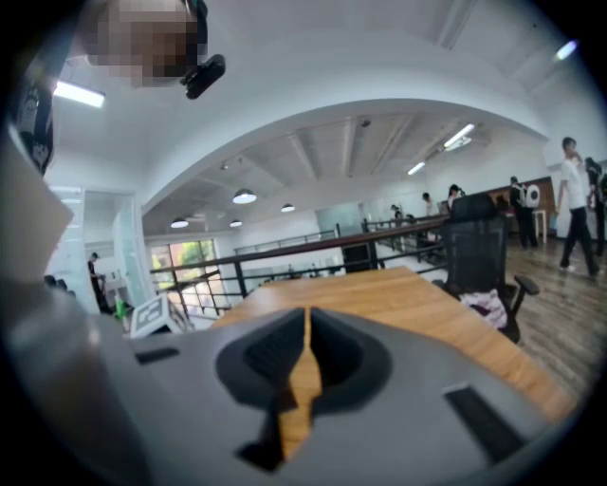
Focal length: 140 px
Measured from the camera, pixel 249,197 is 3.21 m away.
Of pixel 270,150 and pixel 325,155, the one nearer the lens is pixel 270,150.
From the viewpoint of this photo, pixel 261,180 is 5.28 m away.
